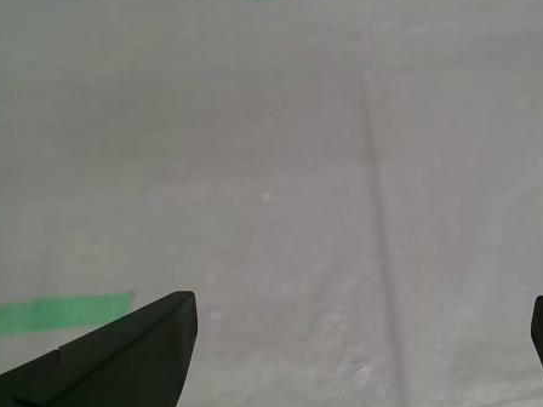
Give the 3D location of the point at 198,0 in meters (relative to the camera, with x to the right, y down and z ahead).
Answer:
(-0.050, -0.140, 0.338)

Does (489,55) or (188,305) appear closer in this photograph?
(188,305)

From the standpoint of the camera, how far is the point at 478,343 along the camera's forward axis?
27.3 centimetres

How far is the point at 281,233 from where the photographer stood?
300 mm

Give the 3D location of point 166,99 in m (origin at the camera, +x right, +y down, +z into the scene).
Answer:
(-0.069, -0.069, 0.325)

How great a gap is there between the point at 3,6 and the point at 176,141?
0.515 ft

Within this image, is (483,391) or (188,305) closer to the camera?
(188,305)

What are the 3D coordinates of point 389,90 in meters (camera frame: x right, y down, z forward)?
(0.080, -0.076, 0.311)

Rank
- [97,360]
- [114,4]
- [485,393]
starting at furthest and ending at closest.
[114,4] → [485,393] → [97,360]

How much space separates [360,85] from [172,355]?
258 mm

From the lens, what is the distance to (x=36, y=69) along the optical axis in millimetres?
338

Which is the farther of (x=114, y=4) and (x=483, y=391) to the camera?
(x=114, y=4)

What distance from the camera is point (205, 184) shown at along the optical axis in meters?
0.311

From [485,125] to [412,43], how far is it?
2.96 inches

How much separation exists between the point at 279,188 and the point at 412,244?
93 millimetres

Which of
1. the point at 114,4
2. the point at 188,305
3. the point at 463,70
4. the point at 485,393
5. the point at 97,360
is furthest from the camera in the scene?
the point at 114,4

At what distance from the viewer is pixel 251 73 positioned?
323 mm

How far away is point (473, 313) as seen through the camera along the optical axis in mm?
277

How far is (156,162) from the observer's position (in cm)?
31.7

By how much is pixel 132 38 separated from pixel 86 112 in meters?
0.060

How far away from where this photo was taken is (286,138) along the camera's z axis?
312mm

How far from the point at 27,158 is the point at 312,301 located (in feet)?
0.684

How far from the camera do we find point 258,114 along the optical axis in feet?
1.040
